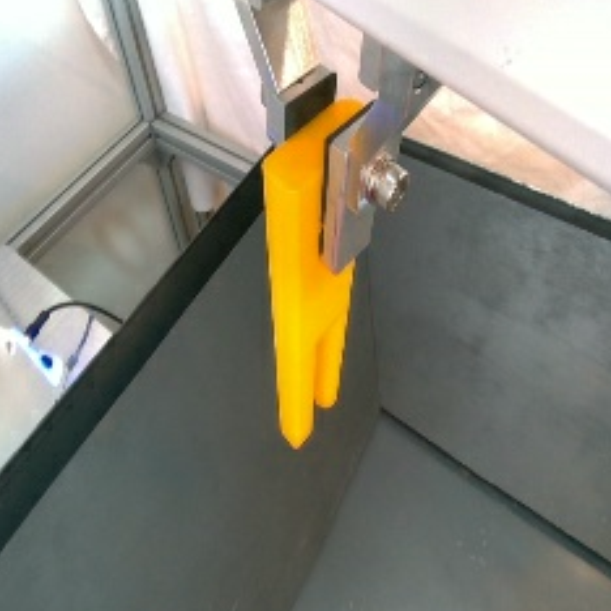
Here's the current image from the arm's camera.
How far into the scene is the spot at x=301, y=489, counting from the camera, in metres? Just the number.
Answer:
0.376
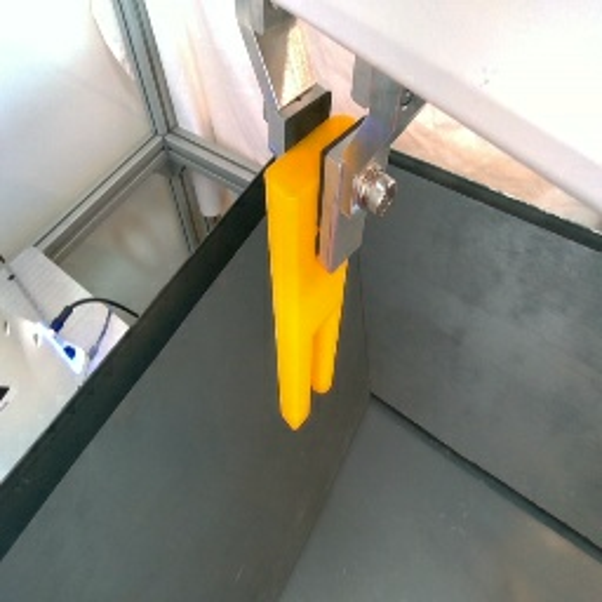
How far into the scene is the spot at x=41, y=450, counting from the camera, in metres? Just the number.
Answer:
0.297
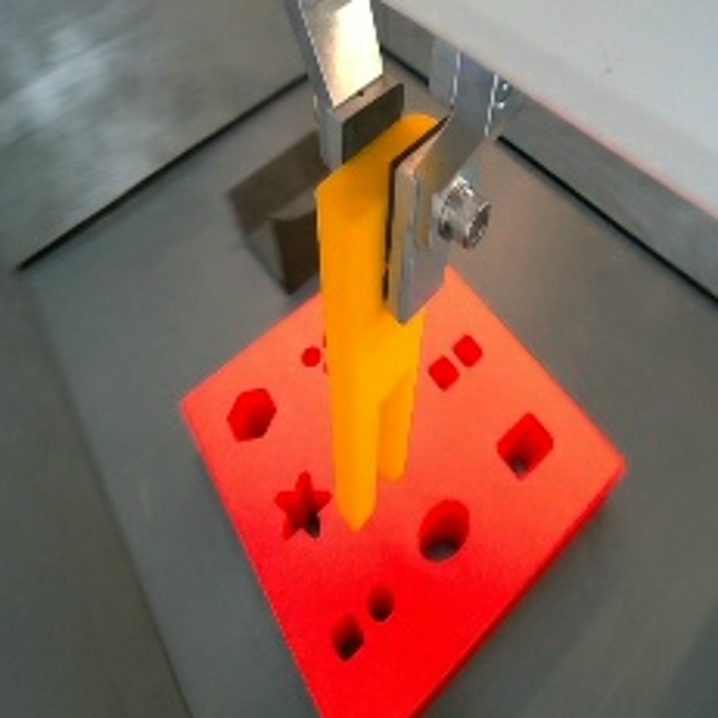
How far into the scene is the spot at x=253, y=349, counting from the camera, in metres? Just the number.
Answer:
0.388
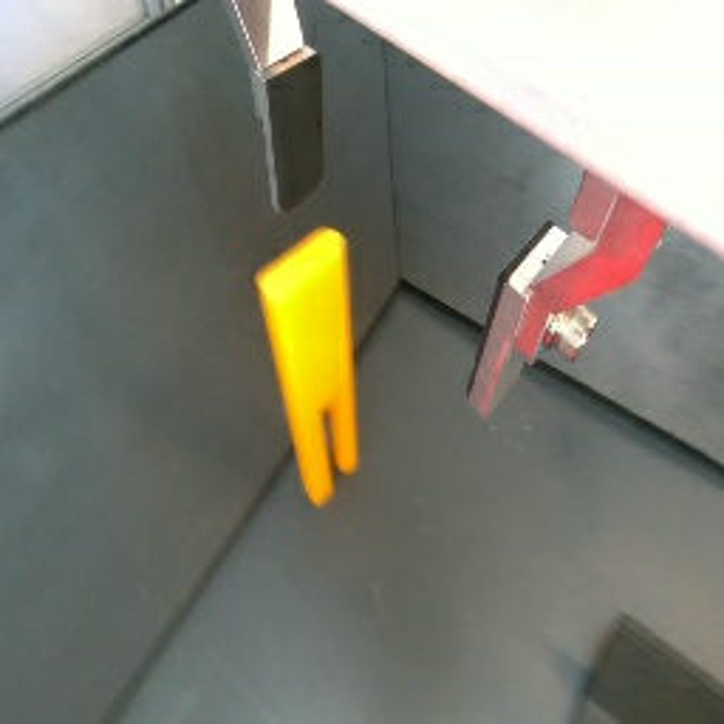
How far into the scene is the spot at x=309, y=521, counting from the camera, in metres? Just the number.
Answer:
0.293
